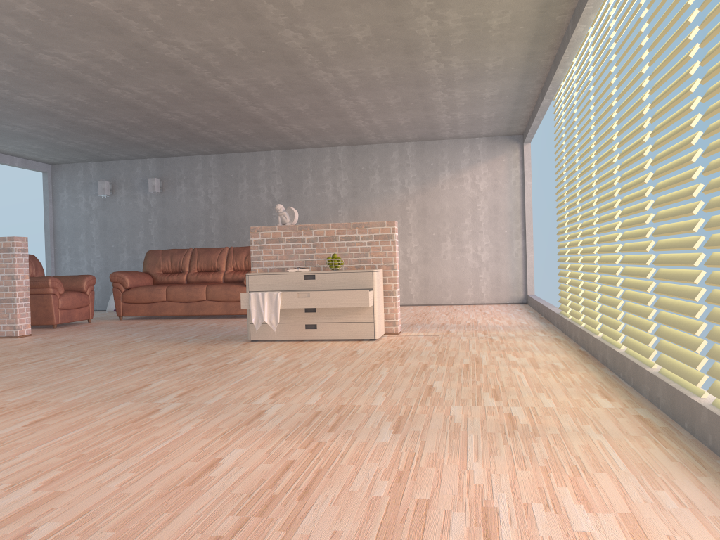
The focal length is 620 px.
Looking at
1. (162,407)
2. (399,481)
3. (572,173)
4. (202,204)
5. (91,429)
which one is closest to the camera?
(399,481)

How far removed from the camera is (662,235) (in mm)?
2697

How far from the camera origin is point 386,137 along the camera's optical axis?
8986mm

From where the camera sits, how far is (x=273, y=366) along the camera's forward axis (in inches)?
164

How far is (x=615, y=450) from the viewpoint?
2.17m

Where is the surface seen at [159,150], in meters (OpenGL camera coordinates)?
(-3.04, 1.81, -9.49)

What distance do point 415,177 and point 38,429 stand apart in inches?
289

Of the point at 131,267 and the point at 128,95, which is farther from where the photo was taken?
the point at 131,267

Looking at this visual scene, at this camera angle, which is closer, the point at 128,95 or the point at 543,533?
the point at 543,533

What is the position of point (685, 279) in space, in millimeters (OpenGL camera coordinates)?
(1262, -37, -2420)

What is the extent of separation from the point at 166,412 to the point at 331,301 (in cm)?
240

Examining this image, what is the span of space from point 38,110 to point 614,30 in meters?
6.06

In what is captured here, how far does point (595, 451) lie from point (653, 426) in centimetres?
45

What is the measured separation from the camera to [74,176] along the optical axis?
34.0 ft

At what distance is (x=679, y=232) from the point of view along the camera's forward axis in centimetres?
247

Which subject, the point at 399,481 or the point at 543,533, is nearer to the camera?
the point at 543,533

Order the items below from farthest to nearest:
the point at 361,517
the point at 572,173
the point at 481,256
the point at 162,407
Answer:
the point at 481,256
the point at 572,173
the point at 162,407
the point at 361,517

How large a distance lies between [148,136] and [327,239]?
155 inches

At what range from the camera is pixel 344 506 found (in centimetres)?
174

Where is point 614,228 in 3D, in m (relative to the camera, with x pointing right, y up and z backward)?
(1.46, 0.24, -3.58)

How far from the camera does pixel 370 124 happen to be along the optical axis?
8086 millimetres

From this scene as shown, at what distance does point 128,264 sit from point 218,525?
30.4ft

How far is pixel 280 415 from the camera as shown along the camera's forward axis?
2804mm
